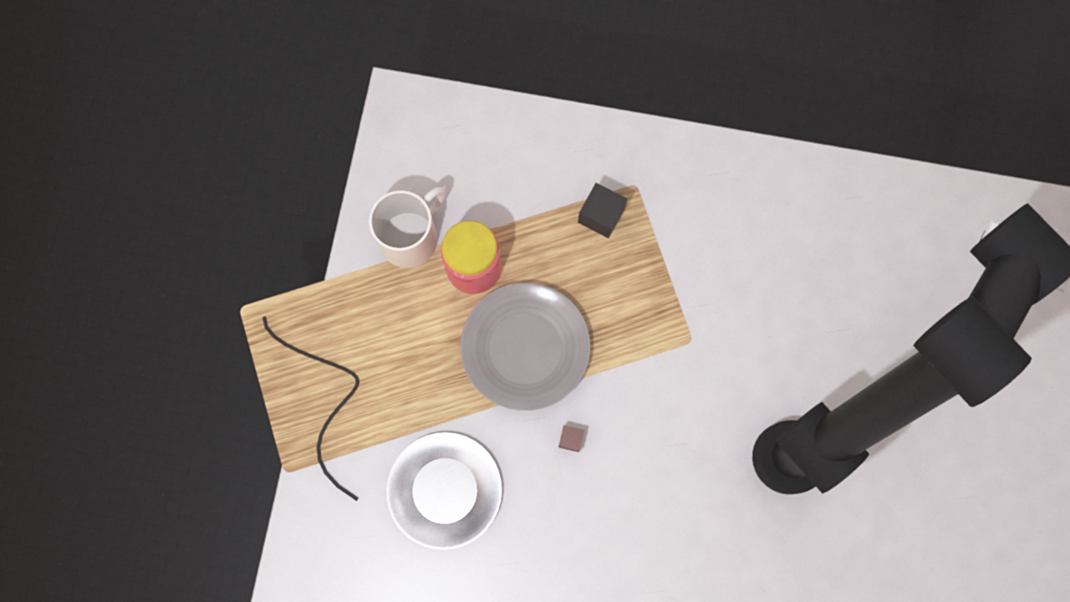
<question>What's the length of the vector from the plate at pixel (444,491) to the mug at pixel (405,227) in m?</question>
<answer>Approximately 0.37 m.</answer>
<question>Now find how far the spot at pixel (466,242) is from the jar at pixel (471,257). Answer in m.</question>
<answer>Approximately 0.02 m.</answer>
<question>Given the spot at pixel (239,76) and the mug at pixel (405,227), return the one farther from the camera.</question>
<answer>The spot at pixel (239,76).</answer>
<question>So how far is the spot at pixel (531,389) from the spot at pixel (990,407) in m?</question>
<answer>Approximately 0.62 m.</answer>
